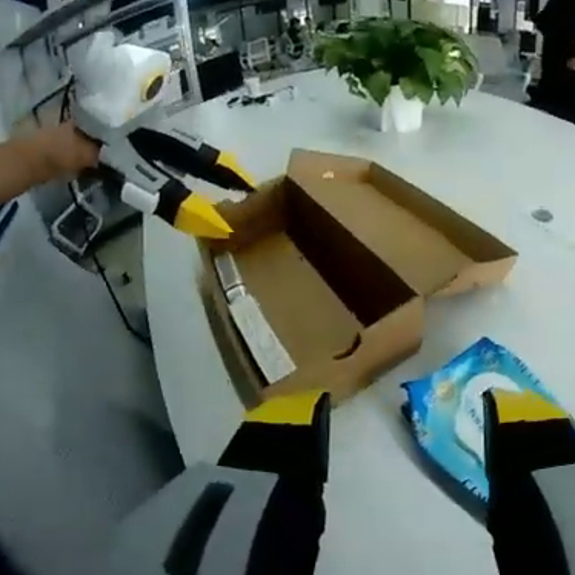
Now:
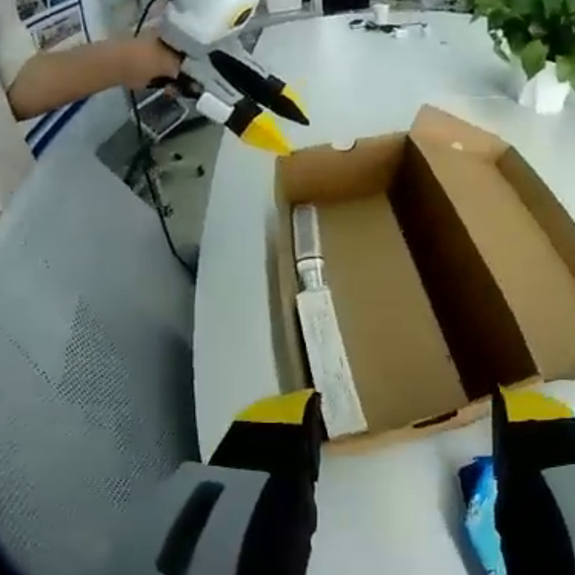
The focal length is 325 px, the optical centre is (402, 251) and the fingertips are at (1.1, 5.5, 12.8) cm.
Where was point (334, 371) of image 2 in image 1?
[267, 344]
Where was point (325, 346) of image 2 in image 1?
[257, 331]
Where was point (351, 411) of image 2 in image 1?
[284, 363]
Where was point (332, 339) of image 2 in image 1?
[261, 325]
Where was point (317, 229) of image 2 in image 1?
[235, 267]
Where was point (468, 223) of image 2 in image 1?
[349, 226]
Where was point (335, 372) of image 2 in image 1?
[268, 345]
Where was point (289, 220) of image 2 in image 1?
[213, 267]
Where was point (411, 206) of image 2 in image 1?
[307, 234]
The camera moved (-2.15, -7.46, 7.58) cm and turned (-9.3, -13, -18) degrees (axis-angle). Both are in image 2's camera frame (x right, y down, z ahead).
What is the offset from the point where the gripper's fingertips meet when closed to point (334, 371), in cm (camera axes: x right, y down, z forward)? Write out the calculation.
In image 1: (267, 344)
Lens distortion: noticeable, but triangulation still works here
With the camera's turn undone = (267, 344) rotated by (9.3, 13, 18) degrees = (336, 255)
Shift in y = 255 - 371 = -116 px
Pixels from centre = 255 - 251 = 4 px
Depth = (focal length * move down - pixels from centre * move ahead) / shift = (325 * (-7.46) - 4 * 7.58) / (-116) = (-2424.5 - 30.32) / (-116) = -2454.82 / (-116) = 21.2 cm
Right of the camera ≈ -4.7 cm
Down from the camera ≈ 8.3 cm
From the fingertips = (right, down, depth) - fingertips = (-4.7, 8.3, 21.2) - (1.1, 5.5, 12.8) = (-5.8, 2.8, 8.4) cm
If I closed now, would that point be between the fingertips? no
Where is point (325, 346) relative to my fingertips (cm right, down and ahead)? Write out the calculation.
In image 1: (257, 331)
Lens distortion: noticeable, but triangulation still works here
With the camera's turn undone = (257, 331) rotated by (9.3, 13, 18) degrees = (331, 240)
Shift in y = 240 - 346 = -106 px
Pixels from centre = 240 - 251 = -11 px
Depth = (focal length * move down - pixels from centre * move ahead) / shift = (325 * (-7.46) - (-11) * 7.58) / (-106) = (-2424.5 - (-83.38)) / (-106) = -2341.12 / (-106) = 22.1 cm
Right of the camera ≈ -5.6 cm
Down from the camera ≈ 6.8 cm
From the fingertips = (right, down, depth) - fingertips = (-5.6, 6.8, 22.1) - (1.1, 5.5, 12.8) = (-6.7, 1.3, 9.3) cm
If I closed now, would that point be between the fingertips? no
